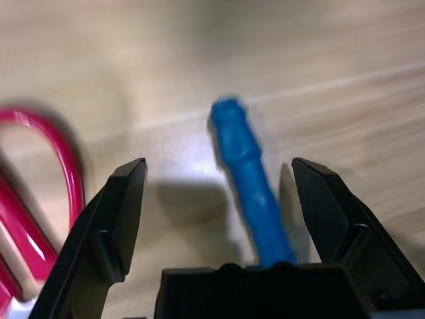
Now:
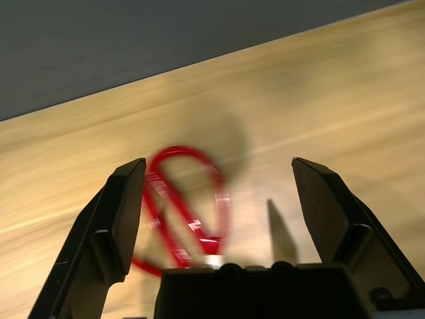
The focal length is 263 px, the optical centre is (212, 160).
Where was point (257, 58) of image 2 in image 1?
out of view
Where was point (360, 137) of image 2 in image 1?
[266, 92]
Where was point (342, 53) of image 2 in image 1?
out of view
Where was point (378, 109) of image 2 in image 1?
[293, 56]
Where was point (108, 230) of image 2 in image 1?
on the gripper
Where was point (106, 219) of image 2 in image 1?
on the gripper
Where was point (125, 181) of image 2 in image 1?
on the gripper
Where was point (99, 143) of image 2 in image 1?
out of view
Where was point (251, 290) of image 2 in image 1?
on the gripper
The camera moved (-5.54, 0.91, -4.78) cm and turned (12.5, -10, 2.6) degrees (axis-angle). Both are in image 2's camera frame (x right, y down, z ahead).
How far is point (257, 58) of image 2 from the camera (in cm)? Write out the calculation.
Same point in image 1: out of view, so can't triangulate
Estimated depth ≈ 22.7 cm
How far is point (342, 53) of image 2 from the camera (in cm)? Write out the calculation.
Same point in image 1: out of view, so can't triangulate
Estimated depth ≈ 21.9 cm
